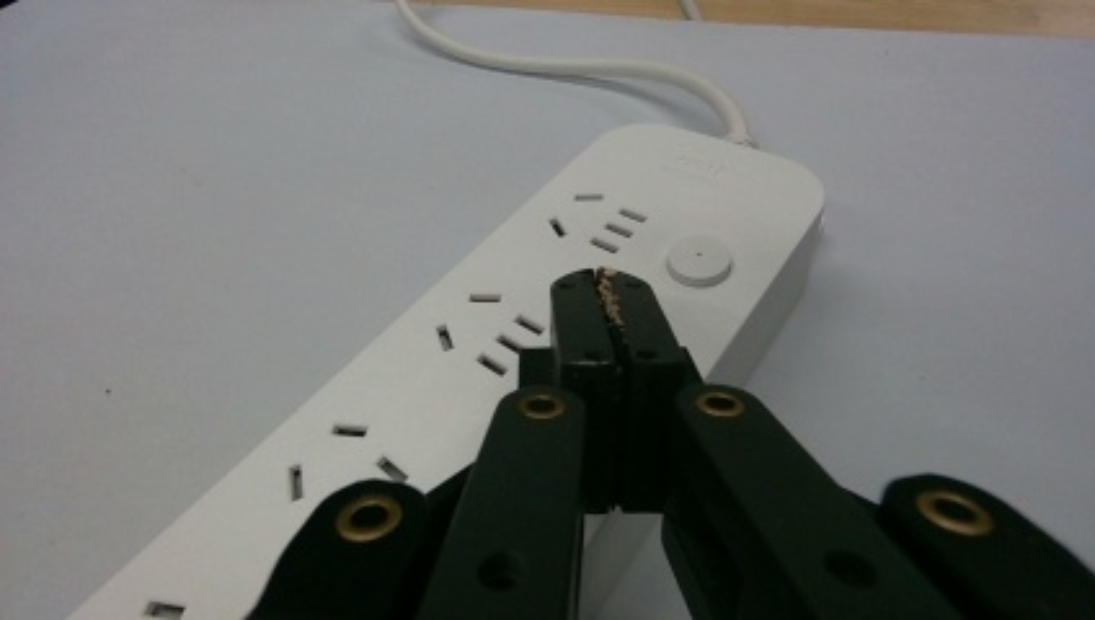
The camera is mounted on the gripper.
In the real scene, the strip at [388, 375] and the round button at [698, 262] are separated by 73 millimeters, point to point.
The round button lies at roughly 128 millimeters from the camera.
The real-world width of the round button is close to 14 millimeters.
